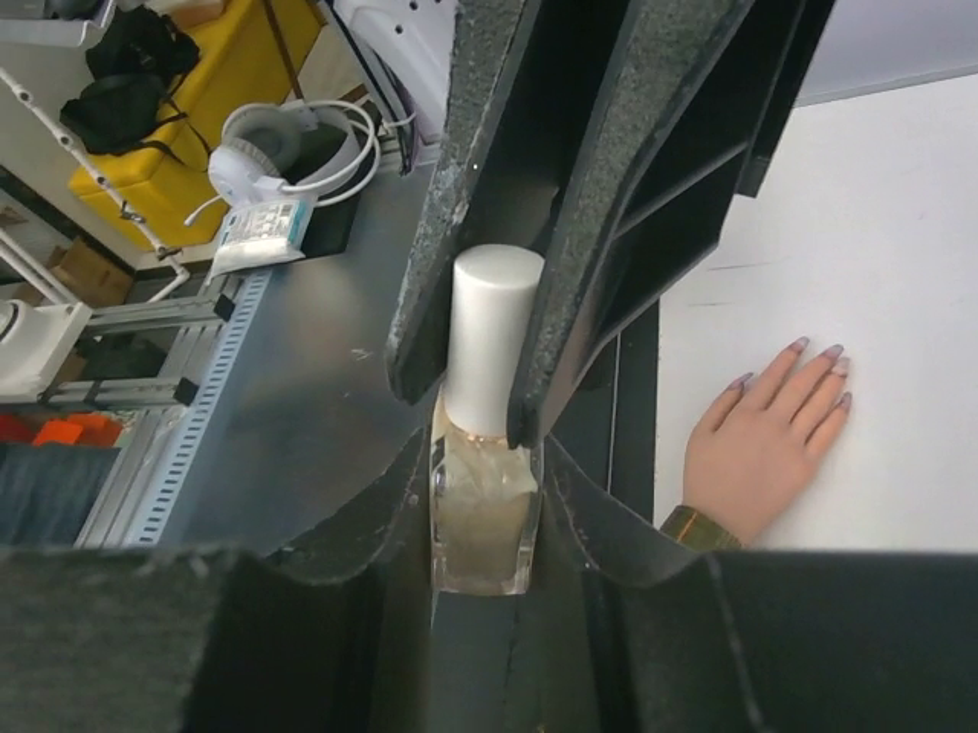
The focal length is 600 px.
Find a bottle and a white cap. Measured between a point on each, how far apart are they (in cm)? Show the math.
Bottle: at (483, 481), depth ~ 10.6 cm
White cap: at (497, 275), depth ~ 9.4 cm
Difference in the image plane ~ 3.5 cm
Depth difference = 10.6 - 9.4 = 1.2 cm
Straight-line distance = sqrt(difference in the image plane**2 + depth difference**2) = sqrt(3.5**2 + 1.2**2) = 3.7 cm
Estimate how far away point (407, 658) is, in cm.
8.7
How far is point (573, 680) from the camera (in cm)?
6.3
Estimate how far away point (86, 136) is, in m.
2.177
